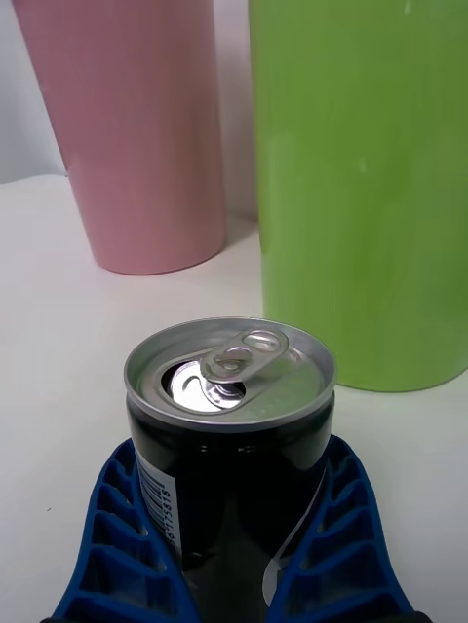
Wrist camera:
(1) How far is point [231, 311] from me, looking through this camera (centimeters)?
Solution: 31.4cm.
(2) Estimate depth: point [53, 480]. I need it in centimeters.
Solution: 19.5cm.
(3) Not the pixel distance, the real one: how far is point [206, 32] from point [53, 480] (centimeters)?
Solution: 33.5cm.
(4) how much deeper in the frame is point [161, 69] than point [385, 294]
I need it in centimeters.
Solution: 9.4cm.
(5) Say how far point [228, 121] is from point [161, 69]. I need it in centimeters.
Solution: 14.3cm.
(6) Which is closest to the camera between point [228, 121] and point [255, 14]?
Solution: Point [255, 14].
(7) please estimate depth for point [206, 32]
I need it in centimeters.
Solution: 30.0cm.
